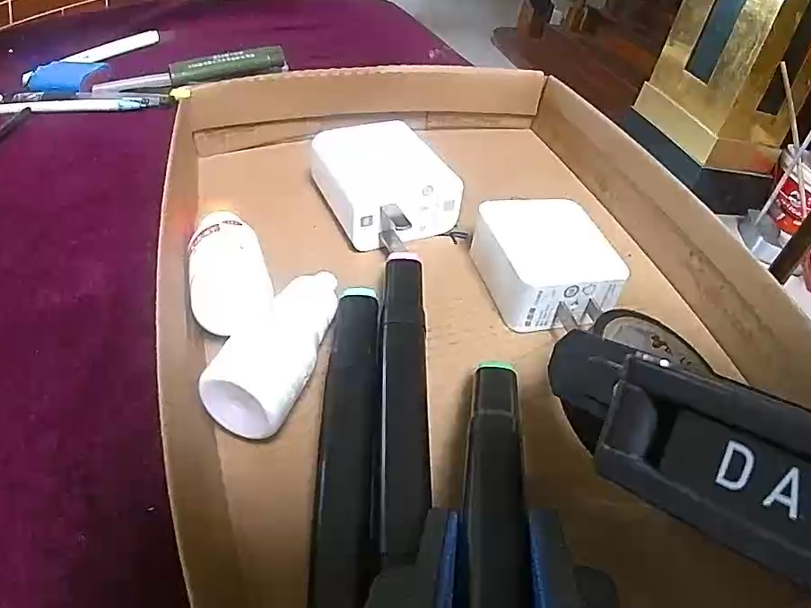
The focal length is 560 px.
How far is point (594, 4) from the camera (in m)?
2.800
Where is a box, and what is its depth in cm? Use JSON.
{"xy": [515, 133], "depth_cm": 30.8}
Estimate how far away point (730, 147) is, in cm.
179.6
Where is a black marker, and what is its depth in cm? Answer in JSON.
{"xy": [340, 545], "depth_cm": 12.7}
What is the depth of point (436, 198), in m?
0.210
